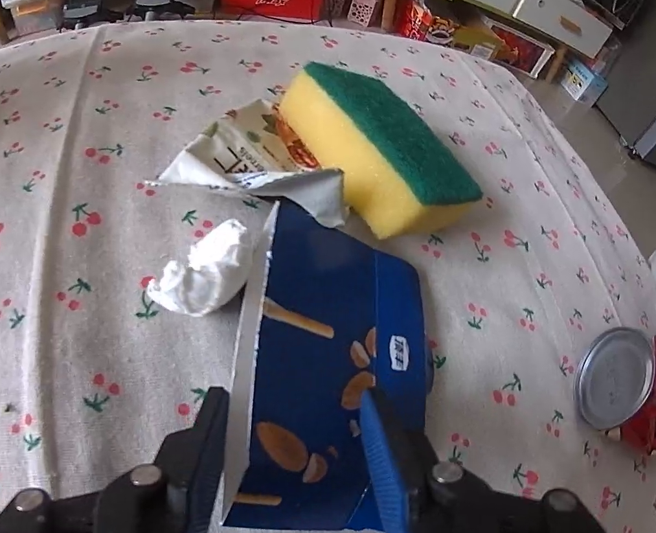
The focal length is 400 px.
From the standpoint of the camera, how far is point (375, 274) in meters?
0.149

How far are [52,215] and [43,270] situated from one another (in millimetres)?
26

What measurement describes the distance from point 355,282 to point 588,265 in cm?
17.5

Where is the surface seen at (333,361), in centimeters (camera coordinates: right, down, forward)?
(0.2, 2.9, 11.9)

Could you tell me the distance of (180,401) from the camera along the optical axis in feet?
0.394

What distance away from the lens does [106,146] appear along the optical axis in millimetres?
164

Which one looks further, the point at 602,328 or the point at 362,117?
the point at 602,328

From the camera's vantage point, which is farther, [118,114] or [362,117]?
[118,114]

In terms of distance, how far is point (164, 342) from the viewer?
0.420ft

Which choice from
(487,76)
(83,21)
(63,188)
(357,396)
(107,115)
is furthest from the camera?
(83,21)

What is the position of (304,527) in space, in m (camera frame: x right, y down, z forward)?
(-0.006, 0.077, 0.099)

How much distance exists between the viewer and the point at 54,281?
12.2 centimetres

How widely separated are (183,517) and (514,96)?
381 mm

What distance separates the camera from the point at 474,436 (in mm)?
140

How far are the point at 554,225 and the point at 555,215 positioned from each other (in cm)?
1.1

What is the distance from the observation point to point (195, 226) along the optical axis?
0.156m

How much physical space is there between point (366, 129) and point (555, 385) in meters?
0.144

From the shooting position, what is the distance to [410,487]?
0.070 m

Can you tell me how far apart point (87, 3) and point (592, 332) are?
1.048m

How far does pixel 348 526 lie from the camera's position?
10.6 cm

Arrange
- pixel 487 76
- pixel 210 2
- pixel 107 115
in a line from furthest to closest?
pixel 210 2
pixel 487 76
pixel 107 115

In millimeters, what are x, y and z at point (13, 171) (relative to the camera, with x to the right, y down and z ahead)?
(-146, -49, 141)
